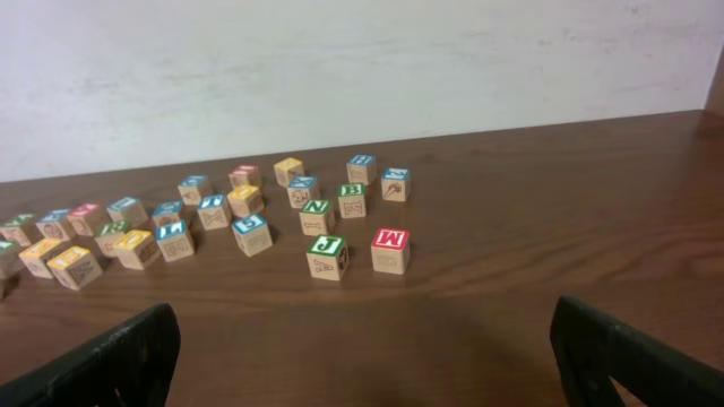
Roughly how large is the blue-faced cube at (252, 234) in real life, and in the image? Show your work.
Real size ≈ 3.9 cm
Edges: (246, 217), (259, 251)
Apparent size = sqrt((259 - 246)^2 + (251 - 217)^2) = 36 px
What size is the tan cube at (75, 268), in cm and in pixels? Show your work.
Real size ≈ 4.3 cm
Edges: (64, 251), (85, 284)
Apparent size = sqrt((85 - 64)^2 + (284 - 251)^2) = 39 px
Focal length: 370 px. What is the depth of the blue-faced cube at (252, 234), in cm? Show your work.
Depth = focal length * real size / apparent size = 370 * 3.9 / 36 = 40.1 cm
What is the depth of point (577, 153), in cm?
50.4
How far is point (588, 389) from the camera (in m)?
0.08
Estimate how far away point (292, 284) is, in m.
0.35
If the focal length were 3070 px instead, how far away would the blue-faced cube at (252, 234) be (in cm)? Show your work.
Depth = focal length * real size / apparent size = 3070 * 3.9 / 36 = 332.6 cm
